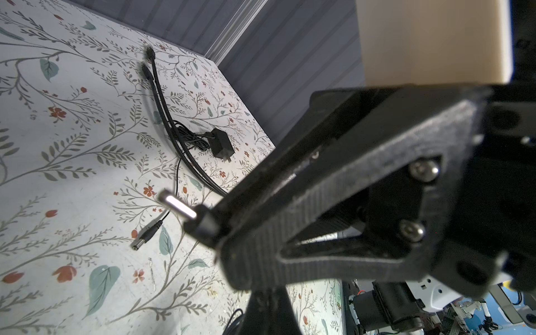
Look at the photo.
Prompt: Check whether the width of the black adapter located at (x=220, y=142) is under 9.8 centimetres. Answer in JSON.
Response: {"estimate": true}

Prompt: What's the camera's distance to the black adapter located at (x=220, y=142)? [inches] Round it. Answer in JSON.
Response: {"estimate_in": 14}

